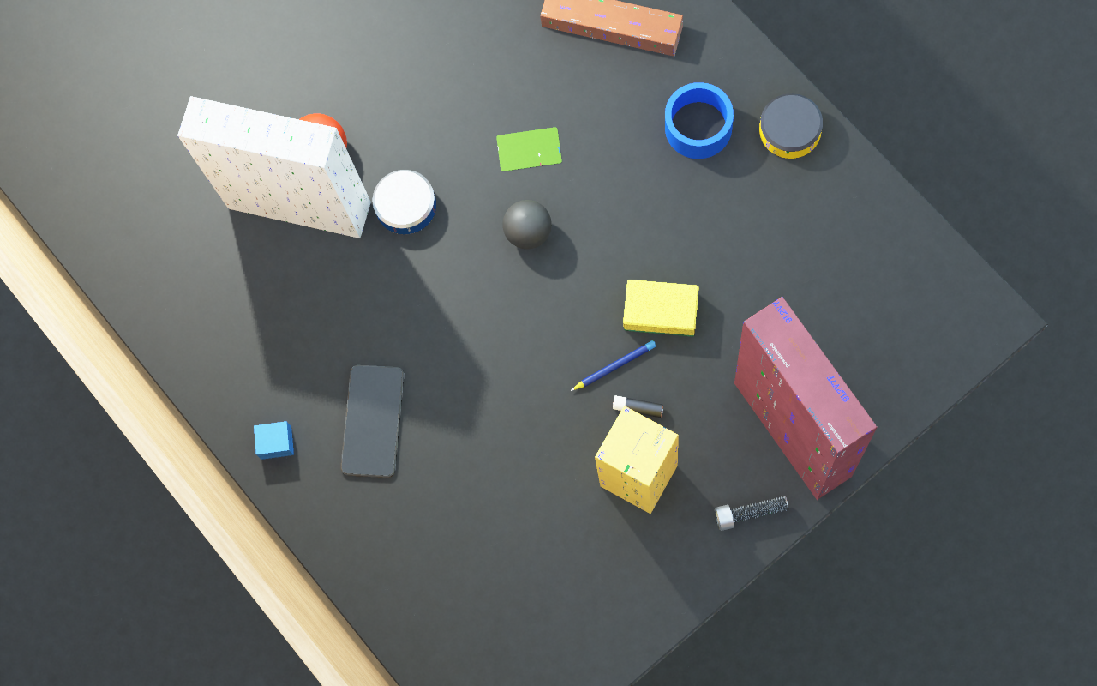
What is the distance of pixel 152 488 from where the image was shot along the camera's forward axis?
3.310 meters

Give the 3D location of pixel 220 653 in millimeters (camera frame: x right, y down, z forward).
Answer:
(-588, 557, 3220)

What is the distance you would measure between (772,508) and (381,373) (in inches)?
21.72

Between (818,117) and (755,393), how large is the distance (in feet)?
1.357

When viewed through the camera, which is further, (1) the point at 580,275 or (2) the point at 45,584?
(2) the point at 45,584

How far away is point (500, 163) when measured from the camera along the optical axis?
2.497 meters

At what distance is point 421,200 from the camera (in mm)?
2454

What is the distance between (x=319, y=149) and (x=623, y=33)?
1.681 feet

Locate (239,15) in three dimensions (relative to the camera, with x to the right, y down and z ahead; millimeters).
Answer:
(-445, -471, 2584)

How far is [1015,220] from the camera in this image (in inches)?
131.50

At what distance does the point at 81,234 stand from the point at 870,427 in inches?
45.01

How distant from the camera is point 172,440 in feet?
7.045

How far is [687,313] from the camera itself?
238.6 cm

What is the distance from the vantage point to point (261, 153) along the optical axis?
2.231 meters

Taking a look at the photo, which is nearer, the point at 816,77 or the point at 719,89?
the point at 719,89

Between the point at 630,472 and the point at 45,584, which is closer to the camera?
the point at 630,472

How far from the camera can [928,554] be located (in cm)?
318.7
